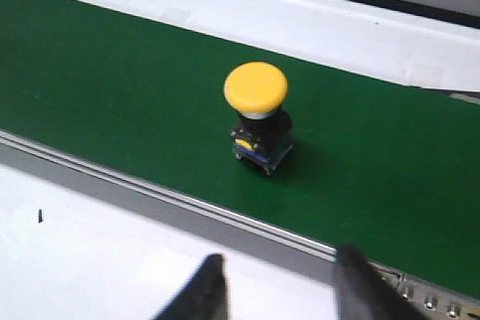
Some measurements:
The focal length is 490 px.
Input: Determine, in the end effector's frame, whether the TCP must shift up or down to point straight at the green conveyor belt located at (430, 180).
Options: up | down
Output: down
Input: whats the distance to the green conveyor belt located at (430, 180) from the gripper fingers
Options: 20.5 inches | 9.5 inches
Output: 9.5 inches
